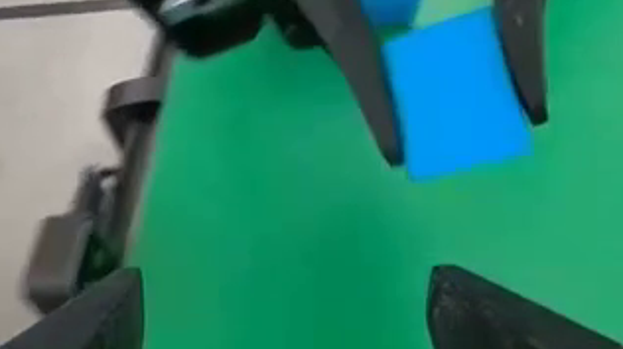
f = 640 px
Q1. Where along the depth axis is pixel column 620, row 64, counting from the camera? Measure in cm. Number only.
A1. 40.3

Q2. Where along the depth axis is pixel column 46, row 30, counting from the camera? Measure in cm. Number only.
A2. 182.3

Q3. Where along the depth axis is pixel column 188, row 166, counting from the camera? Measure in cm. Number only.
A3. 37.4

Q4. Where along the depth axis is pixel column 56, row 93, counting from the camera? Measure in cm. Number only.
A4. 163.1

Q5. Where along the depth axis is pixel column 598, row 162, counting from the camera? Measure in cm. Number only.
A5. 35.8

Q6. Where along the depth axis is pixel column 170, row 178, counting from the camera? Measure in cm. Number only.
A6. 36.9

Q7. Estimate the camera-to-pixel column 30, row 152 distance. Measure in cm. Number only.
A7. 149.1

